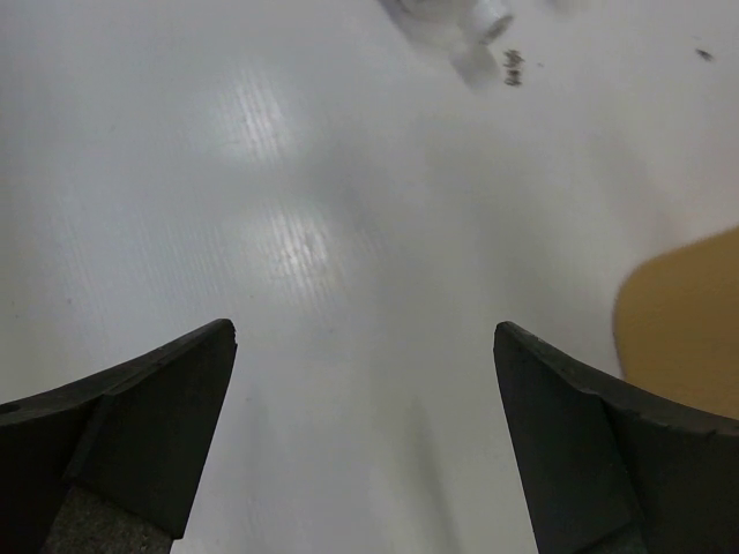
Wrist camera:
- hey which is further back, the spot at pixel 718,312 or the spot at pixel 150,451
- the spot at pixel 718,312
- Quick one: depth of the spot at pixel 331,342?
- 274 millimetres
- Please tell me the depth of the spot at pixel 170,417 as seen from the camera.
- 104 millimetres
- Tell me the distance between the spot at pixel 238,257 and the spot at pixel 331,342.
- 76 millimetres
